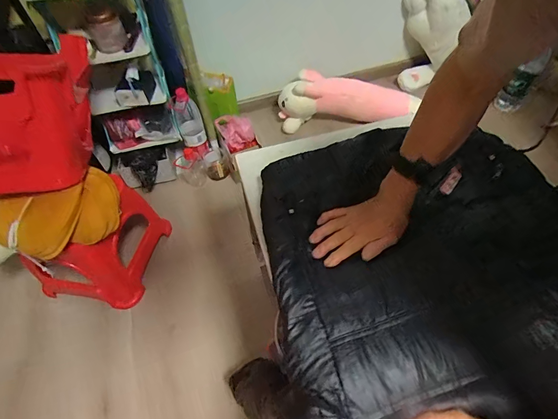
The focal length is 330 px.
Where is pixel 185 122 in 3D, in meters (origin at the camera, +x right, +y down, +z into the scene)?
(-0.333, -0.309, 1.169)

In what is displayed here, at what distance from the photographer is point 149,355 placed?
921 millimetres

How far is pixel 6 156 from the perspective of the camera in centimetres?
76.2

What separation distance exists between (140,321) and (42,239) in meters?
0.369

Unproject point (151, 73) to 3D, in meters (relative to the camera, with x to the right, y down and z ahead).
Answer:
(-0.433, -0.461, 1.109)

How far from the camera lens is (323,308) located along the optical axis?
1.506ft

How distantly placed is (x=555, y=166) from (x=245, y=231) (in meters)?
0.868

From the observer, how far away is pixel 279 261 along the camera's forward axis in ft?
1.697

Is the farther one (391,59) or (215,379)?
(391,59)

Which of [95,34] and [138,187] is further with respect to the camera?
[138,187]

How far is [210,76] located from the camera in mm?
1357

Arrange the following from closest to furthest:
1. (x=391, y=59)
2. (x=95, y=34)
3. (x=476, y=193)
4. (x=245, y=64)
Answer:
(x=476, y=193) → (x=95, y=34) → (x=245, y=64) → (x=391, y=59)

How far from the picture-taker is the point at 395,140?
0.598 m

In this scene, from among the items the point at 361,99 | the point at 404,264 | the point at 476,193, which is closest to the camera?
the point at 404,264

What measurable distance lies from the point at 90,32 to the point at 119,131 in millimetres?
316

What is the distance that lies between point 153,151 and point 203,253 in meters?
0.416

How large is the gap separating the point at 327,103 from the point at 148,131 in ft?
2.401

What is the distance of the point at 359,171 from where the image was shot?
1.937 feet

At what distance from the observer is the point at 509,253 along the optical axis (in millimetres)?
503

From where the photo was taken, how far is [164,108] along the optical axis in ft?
3.587

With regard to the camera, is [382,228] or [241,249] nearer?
[382,228]

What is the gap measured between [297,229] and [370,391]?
10.08 inches

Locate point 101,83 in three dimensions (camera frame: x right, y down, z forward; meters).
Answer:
(-0.531, -0.378, 0.983)
